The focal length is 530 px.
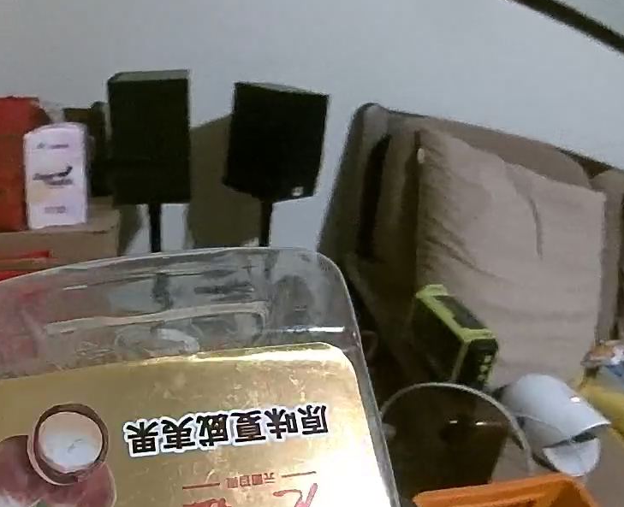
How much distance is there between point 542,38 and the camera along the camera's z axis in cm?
127.2

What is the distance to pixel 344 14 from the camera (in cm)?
112.7

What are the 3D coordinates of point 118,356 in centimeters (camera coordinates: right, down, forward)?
(-3.5, 1.9, 9.1)

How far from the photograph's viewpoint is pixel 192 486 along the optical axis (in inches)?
3.07

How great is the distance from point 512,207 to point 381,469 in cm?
107.8

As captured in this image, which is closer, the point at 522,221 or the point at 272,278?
the point at 272,278

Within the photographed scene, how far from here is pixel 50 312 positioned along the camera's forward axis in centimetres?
9.5

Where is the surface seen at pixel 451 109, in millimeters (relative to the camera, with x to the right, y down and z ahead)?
(358, -362, 1260)

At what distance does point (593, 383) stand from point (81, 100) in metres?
1.24

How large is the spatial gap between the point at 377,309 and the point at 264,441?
83.7 cm

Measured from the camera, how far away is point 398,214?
110.9 cm

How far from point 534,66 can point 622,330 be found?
70.7cm

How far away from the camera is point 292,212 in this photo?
1249 millimetres

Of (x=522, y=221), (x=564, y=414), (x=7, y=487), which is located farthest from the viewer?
(x=522, y=221)

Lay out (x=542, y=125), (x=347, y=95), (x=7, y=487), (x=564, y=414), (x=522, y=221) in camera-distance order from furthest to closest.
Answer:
(x=542, y=125) > (x=347, y=95) > (x=522, y=221) > (x=564, y=414) > (x=7, y=487)

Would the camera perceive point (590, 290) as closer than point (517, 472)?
No

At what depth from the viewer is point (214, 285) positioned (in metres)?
0.10

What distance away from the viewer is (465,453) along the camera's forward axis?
23.18 inches

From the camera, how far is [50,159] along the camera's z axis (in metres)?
0.72

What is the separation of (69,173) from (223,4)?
0.55 metres

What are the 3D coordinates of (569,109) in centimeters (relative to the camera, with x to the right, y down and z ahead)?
(74.9, -43.0, 134.7)

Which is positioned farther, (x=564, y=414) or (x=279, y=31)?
(x=279, y=31)

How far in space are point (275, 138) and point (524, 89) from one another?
754 mm
